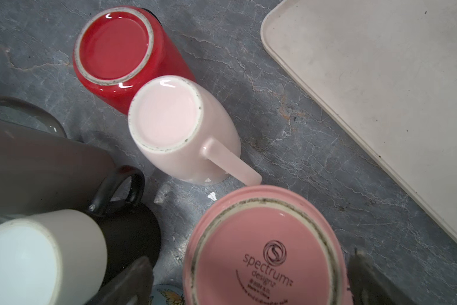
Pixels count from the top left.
<question>Along the approach axis only, how far from the fingertips to the grey handle at (49, 121)?</question>
<answer>~15.3 cm</answer>
<question>How much do the fingers need to go left or right to get in line with the salmon mug at (269, 279)?</question>
<answer>1.1 cm to the right</answer>
<question>Say the move that gets the fingers lined up with the grey handle at (49, 121).</question>
<answer>22.0 cm to the left and 2.0 cm up</answer>
<question>Please state the horizontal and vertical adjustment that aligns the gripper's axis with the cream rectangular tray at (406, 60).</question>
<answer>19.0 cm to the right and 7.6 cm up</answer>
<question>Determine the axial distance between the fingertips and the cream rectangular tray.</question>
<answer>~19.4 cm</answer>
<question>Tell me the distance from the camera to the salmon mug at (269, 279).</question>
<answer>~9.6 cm</answer>
